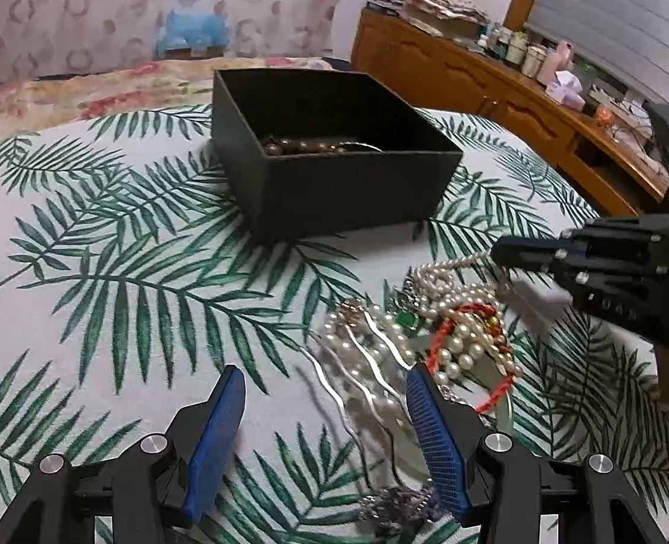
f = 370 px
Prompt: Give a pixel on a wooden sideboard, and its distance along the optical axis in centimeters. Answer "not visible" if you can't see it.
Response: (506, 90), 121 cm

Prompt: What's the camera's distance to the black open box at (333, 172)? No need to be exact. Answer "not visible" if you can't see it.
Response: Around 18 cm.

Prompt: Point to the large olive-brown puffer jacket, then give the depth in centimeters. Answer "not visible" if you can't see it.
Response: not visible

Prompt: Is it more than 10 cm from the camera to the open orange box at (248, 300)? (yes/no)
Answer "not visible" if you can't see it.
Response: not visible

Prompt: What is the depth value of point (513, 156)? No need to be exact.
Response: The depth is 38 cm.

